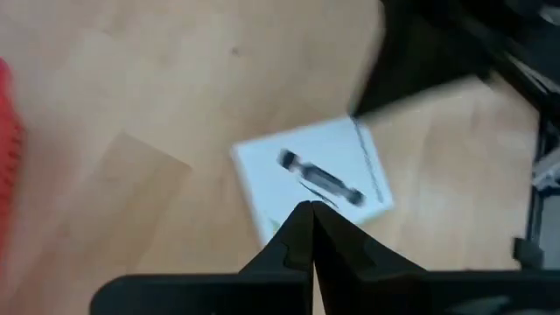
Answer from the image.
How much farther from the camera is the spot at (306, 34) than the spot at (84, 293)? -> 84 millimetres
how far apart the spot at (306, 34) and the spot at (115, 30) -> 140 millimetres
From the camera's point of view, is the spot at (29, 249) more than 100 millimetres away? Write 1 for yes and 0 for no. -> 1
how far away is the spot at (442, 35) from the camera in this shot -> 140 millimetres
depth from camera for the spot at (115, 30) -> 177 millimetres
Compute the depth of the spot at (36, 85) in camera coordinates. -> 156 millimetres
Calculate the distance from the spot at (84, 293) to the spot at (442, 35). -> 231 millimetres
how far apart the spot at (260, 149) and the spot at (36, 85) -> 135 millimetres
